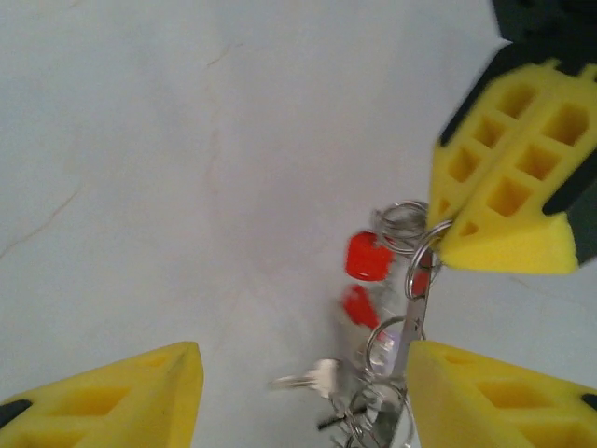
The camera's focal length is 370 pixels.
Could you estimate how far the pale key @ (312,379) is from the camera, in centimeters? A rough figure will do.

24 cm.

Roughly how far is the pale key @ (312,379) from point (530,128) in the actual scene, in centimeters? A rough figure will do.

20 cm.

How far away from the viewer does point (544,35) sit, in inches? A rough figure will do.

4 in.

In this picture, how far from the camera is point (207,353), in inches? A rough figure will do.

10 in.

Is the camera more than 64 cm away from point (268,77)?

No.

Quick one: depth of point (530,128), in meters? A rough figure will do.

0.10 m.

